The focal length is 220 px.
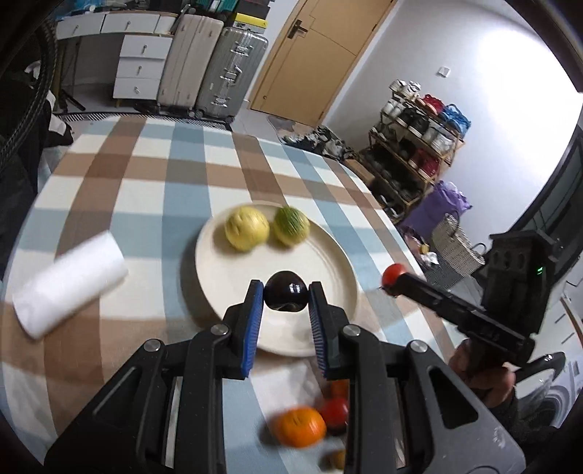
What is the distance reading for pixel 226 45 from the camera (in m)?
1.18

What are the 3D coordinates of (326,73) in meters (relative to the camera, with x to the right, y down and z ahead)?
(0.484, -1.872, 2.173)

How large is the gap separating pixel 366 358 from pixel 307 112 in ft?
9.67

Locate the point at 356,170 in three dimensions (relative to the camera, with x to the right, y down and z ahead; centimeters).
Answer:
(56.7, -48.0, 170.4)

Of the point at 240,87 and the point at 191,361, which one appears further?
the point at 240,87

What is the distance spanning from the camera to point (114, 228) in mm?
213

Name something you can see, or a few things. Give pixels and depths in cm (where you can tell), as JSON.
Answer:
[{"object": "yellow fruit", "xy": [246, 228], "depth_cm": 24.6}, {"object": "dark plum", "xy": [285, 295], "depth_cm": 12.6}, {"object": "table", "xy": [145, 190], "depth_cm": 27.3}, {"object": "plate", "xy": [320, 263], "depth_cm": 32.4}, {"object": "green fruit", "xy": [291, 225], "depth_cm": 29.2}, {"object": "white roll", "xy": [69, 284]}]

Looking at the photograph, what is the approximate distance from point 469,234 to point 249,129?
2.05 metres

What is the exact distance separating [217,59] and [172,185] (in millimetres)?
1584

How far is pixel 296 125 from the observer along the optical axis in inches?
98.68

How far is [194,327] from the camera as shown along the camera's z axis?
19.1cm

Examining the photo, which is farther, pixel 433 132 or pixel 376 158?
pixel 376 158

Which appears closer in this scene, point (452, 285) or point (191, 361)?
point (191, 361)

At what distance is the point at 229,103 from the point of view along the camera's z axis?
5.270 feet

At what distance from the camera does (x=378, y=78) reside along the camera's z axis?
203.0 centimetres

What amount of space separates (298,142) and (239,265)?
5.792 ft

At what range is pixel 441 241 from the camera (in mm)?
1023

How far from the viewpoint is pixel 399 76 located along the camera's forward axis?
1.78m
